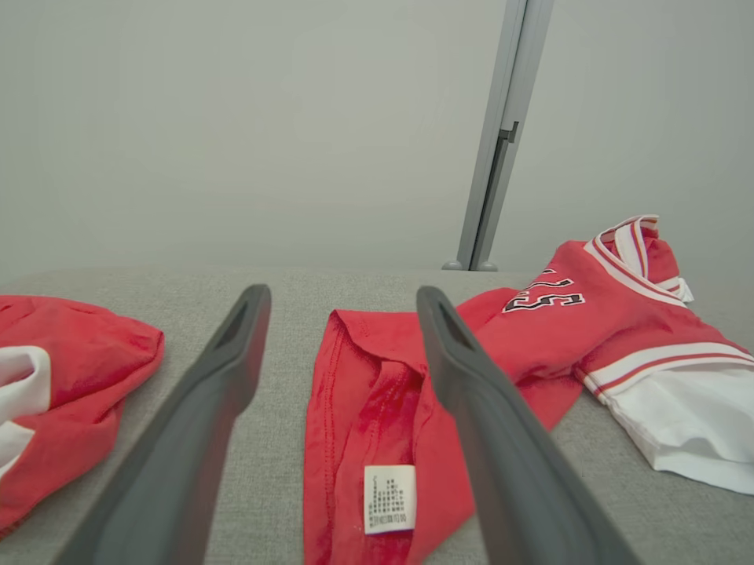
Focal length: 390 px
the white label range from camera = 0.18m
